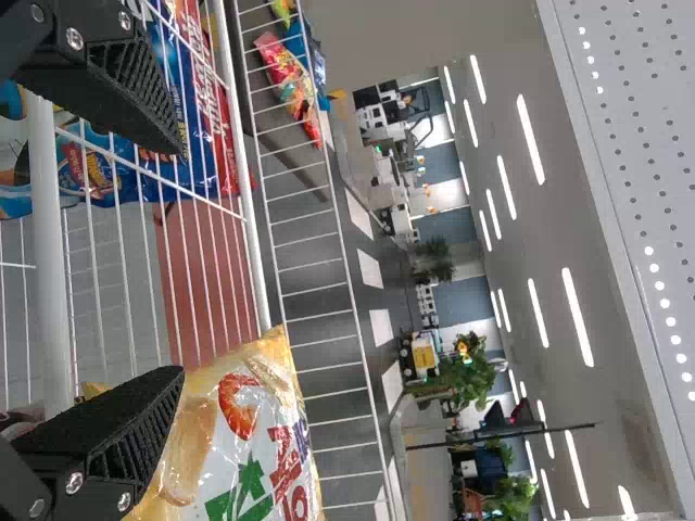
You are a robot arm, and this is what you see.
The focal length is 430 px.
In this image, the depth of pixel <444, 38> is roughly 2.116 m.
Relative to the camera, pixel <4, 112> sits at a depth of 0.388 m.
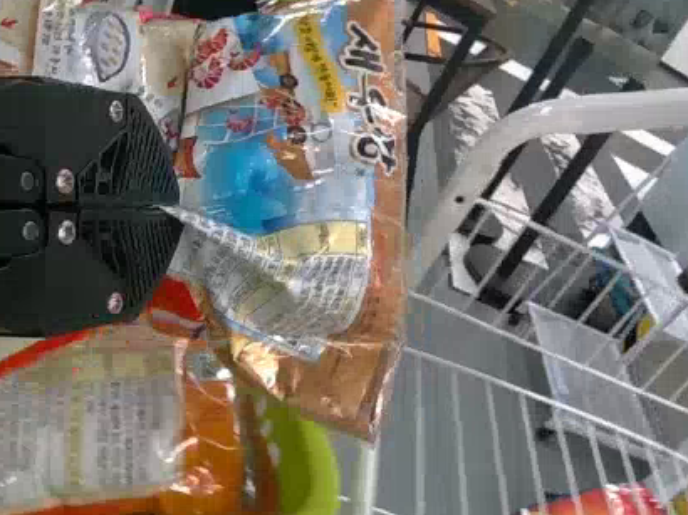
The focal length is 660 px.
In this image, the depth of pixel <452, 133> is roughly 3.576 m.
Relative to the camera, pixel <370, 502> sits at a depth of 0.298 m.
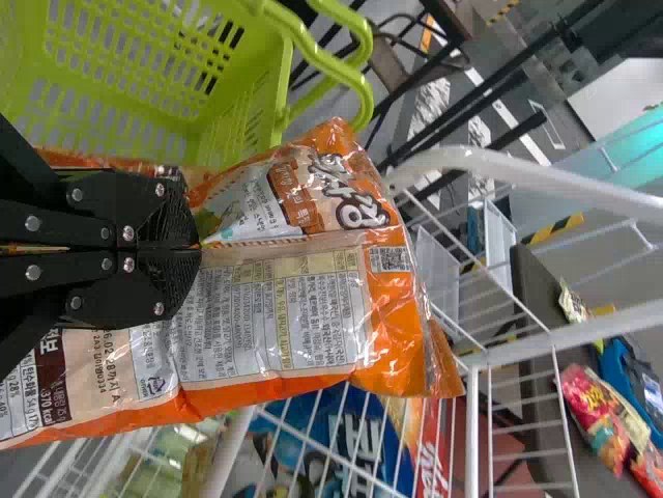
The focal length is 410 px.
In this image, the depth of pixel <438, 448> is roughly 0.397 m.
Relative to the camera, pixel <624, 146> sits at a depth of 2.007 m.
